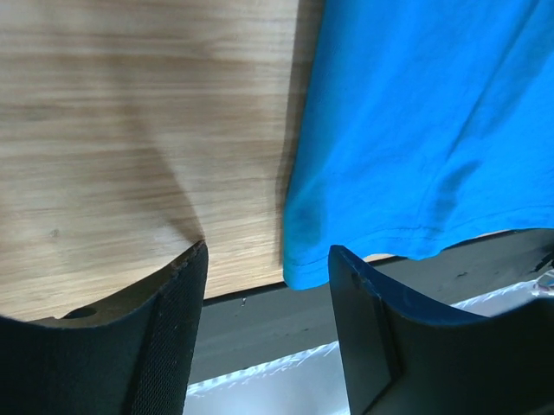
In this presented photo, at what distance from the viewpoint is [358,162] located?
13.8 centimetres

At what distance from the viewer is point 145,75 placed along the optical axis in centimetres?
9.0

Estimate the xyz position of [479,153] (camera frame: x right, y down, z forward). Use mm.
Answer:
(98, -27, 164)

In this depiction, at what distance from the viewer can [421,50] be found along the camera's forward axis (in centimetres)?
11.1

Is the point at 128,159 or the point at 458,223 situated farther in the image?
the point at 458,223

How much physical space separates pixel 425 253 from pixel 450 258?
72mm

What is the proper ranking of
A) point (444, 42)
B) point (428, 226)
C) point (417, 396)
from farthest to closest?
point (428, 226), point (444, 42), point (417, 396)

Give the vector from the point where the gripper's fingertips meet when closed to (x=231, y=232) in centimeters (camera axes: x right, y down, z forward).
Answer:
(-1.7, -0.8, 0.0)

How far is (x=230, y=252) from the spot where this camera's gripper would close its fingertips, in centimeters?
2.1

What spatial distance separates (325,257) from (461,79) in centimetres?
9.7

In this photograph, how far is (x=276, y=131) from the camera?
119mm

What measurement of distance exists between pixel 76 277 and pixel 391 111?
0.139 m

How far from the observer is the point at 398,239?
19.1 cm

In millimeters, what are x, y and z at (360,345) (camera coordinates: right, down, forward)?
(24, 40, 98)

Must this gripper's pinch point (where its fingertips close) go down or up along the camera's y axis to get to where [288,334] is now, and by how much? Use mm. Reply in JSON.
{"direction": "down", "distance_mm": 73}

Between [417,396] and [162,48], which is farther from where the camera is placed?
[162,48]

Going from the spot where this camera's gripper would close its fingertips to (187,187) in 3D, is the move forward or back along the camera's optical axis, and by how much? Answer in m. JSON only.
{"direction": "back", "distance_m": 0.027}

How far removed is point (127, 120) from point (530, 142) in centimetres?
19.2

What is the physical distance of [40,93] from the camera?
3.33 inches

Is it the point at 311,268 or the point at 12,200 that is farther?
the point at 311,268

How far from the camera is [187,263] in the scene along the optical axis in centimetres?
11.7

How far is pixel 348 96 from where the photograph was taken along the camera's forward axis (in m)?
0.110

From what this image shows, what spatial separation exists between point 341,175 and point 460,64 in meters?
0.058

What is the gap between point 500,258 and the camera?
305mm

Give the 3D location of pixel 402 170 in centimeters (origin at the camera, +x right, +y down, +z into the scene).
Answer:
(5.6, -1.7, 15.1)

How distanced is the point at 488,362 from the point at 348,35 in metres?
0.087

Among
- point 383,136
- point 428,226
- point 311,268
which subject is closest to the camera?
point 383,136
